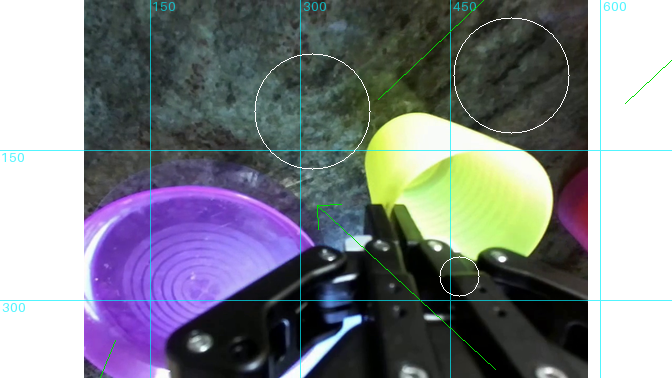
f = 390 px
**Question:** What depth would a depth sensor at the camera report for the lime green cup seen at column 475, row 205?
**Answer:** 21.6 centimetres

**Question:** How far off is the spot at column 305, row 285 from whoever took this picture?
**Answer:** 10.6 centimetres

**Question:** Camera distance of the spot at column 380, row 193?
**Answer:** 17.5 centimetres

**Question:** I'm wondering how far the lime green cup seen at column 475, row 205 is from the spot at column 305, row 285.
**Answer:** 14.0 centimetres

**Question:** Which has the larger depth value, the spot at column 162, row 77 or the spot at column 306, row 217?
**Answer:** the spot at column 306, row 217

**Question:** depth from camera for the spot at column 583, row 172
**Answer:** 27.6 centimetres

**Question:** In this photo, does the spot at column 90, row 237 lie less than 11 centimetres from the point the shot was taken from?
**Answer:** nope

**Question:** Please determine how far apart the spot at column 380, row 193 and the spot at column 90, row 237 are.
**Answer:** 19.1 centimetres

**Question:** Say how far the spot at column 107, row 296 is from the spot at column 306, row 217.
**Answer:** 15.3 centimetres

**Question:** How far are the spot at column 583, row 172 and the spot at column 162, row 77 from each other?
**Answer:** 28.1 centimetres

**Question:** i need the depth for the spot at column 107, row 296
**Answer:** 26.7 centimetres

